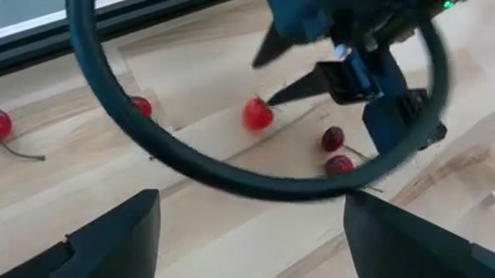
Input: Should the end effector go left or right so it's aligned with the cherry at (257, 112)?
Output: Right.
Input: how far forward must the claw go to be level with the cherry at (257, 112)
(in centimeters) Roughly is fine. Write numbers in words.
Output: Twenty-two centimetres.
